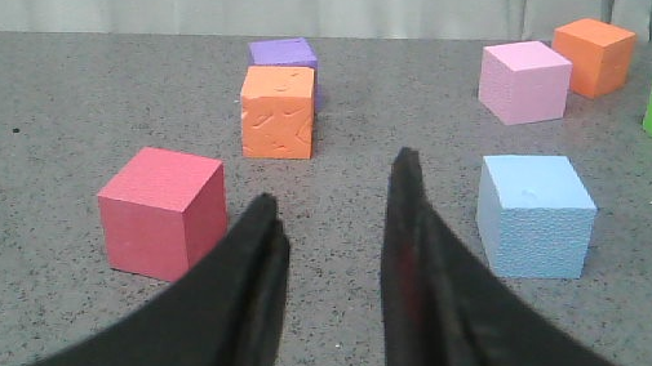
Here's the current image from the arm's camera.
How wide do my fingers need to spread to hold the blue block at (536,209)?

3.3 in

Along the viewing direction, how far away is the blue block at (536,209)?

15.9 in

